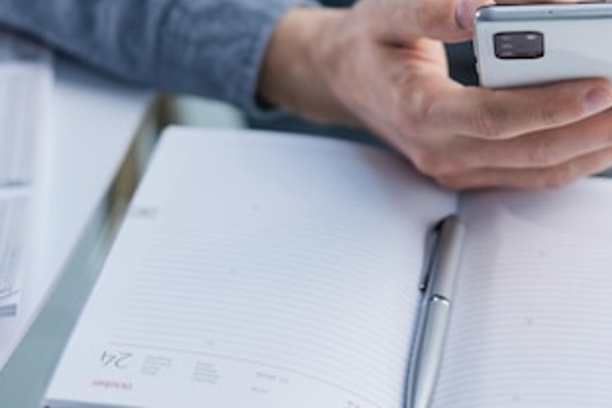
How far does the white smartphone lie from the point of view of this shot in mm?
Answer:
756
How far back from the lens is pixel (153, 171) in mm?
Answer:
856
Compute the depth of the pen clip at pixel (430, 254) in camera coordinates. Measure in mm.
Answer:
809
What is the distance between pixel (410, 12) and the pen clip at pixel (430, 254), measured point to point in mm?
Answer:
99
